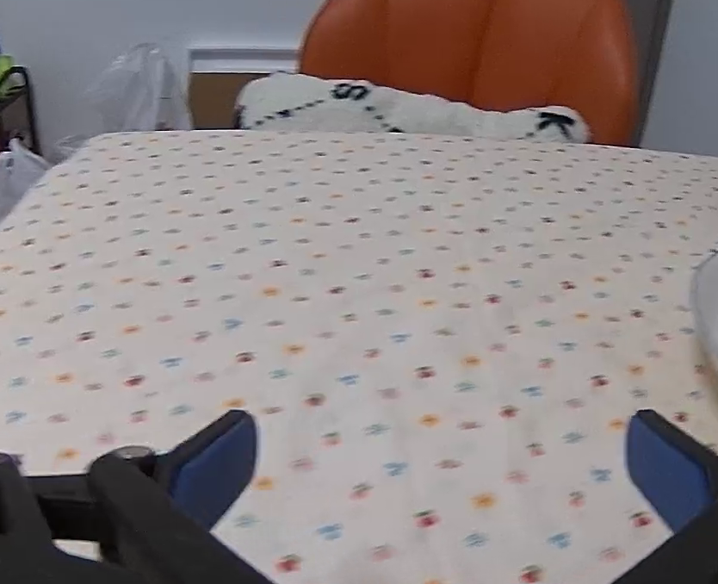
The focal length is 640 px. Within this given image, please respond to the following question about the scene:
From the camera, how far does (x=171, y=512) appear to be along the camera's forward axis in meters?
0.082

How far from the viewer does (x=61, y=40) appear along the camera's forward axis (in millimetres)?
1622

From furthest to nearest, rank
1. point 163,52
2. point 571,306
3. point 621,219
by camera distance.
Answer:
point 163,52, point 621,219, point 571,306

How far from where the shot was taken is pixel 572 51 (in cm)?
77.4

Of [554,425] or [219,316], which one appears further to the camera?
[219,316]

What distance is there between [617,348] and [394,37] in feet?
2.221

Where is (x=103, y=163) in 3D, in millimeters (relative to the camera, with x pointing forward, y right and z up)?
(502, -217, 105)

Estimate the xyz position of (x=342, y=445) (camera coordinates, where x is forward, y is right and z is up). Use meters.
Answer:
(0.268, -0.008, -0.065)

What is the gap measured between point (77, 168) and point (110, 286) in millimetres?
187

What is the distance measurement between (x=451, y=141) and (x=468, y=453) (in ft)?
1.200

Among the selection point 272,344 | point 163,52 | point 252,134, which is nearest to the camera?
point 272,344

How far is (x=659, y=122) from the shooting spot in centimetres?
169.6

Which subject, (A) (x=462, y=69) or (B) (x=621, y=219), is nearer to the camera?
(B) (x=621, y=219)

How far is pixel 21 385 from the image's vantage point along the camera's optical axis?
28.4 centimetres

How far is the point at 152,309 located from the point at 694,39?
166.5cm

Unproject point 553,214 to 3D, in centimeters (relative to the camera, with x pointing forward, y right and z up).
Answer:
(45.5, 14.2, 5.7)

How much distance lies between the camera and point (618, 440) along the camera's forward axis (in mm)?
269

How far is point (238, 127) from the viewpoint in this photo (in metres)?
0.853

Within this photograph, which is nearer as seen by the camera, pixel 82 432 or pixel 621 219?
pixel 82 432

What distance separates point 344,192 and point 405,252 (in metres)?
0.092

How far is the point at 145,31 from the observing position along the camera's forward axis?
1628 millimetres

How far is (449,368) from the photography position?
1.021 ft

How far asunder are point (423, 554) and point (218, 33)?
169.0 centimetres
